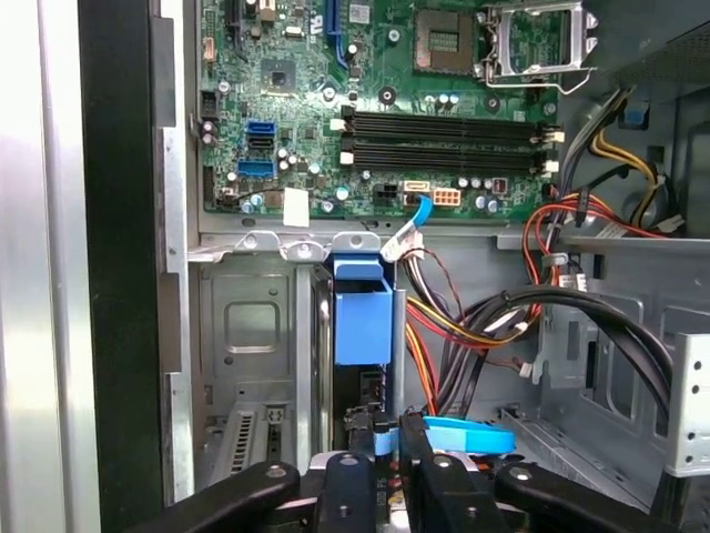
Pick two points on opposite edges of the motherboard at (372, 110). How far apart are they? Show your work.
True size ≈ 24.2 cm
Opposite edges: (200, 110), (556, 110)
Size in the image = 556 − 200 = 356 px
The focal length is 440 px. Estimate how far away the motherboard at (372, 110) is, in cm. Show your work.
Distance from the camera = focal length × true size ÷ size in the image = 440 × 24.2 ÷ 356 = 29.9 cm
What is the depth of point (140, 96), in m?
0.125
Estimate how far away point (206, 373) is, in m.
0.301
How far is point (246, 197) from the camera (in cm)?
28.0
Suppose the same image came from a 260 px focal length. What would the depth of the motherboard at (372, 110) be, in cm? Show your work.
Distance from the camera = focal length × true size ÷ size in the image = 260 × 24.2 ÷ 356 = 17.7 cm
